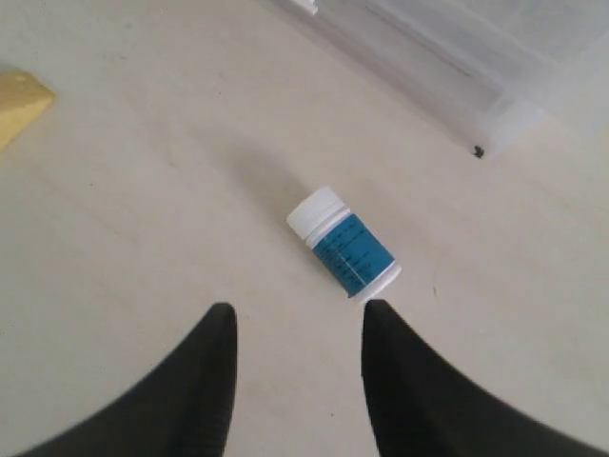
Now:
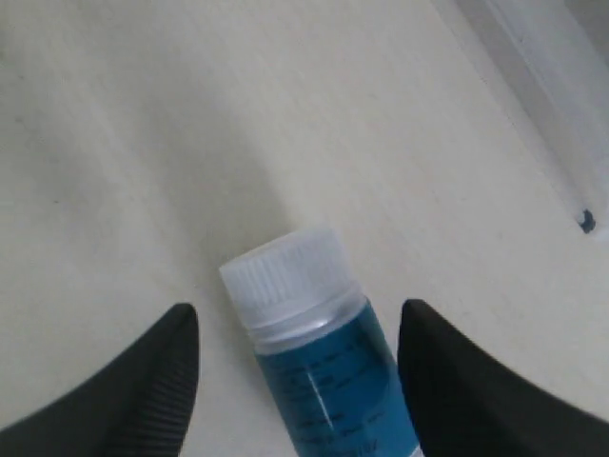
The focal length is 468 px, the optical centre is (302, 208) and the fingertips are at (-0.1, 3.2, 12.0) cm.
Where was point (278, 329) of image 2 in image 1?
[315, 232]
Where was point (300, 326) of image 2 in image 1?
[323, 228]
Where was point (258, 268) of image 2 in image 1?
[299, 210]
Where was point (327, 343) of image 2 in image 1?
[335, 229]
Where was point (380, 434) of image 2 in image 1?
[370, 259]
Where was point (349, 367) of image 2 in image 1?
[348, 237]
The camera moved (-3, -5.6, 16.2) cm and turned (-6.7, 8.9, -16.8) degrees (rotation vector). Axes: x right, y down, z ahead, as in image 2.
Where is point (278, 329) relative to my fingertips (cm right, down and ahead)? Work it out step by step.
Same point in image 1: (315, 232)
Lens distortion: small
Corrected for the turn = (315, 232) rotated by (6.7, -8.9, 16.8) degrees = (243, 170)
Shift in y = 170 - 329 = -159 px
Pixels from centre = 170 - 208 = -38 px
Depth = (focal length * move down - pixels from centre * move ahead) / shift = (468 * (-5.6) - (-38) * 16.2) / (-159) = (-2620.8 - (-615.6)) / (-159) = -2005.2 / (-159) = 12.6 cm
Right of the camera = (x - centre x) * depth / focal length = (278 - 302) * 12.6 / 468 = -0.6 cm
Down from the camera = (y - centre y) * depth / focal length = (329 - 208) * 12.6 / 468 = 3.3 cm
Offset = (right, down, depth) - fingertips = (-0.6, 3.3, 12.6) - (-0.1, 3.2, 12.0) = (-0.5, 0.1, 0.6) cm
Would the fingertips close on that exact spot? maybe
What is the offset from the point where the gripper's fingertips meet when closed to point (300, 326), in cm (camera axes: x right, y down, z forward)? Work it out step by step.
Same point in image 1: (323, 228)
Lens distortion: small
Corrected for the turn = (323, 228) rotated by (6.7, -8.9, 16.8) degrees = (252, 168)
Shift in y = 168 - 326 = -158 px
Pixels from centre = 168 - 208 = -40 px
Depth = (focal length * move down - pixels from centre * move ahead) / shift = (468 * (-5.6) - (-40) * 16.2) / (-158) = (-2620.8 - (-648)) / (-158) = -1972.8 / (-158) = 12.5 cm
Right of the camera = (x - centre x) * depth / focal length = (300 - 302) * 12.5 / 468 = -0.1 cm
Down from the camera = (y - centre y) * depth / focal length = (326 - 208) * 12.5 / 468 = 3.2 cm
Offset = (right, down, depth) - fingertips = (-0.1, 3.2, 12.5) - (-0.1, 3.2, 12.0) = (0.0, 0.0, 0.5) cm
Would the fingertips close on that exact spot? yes
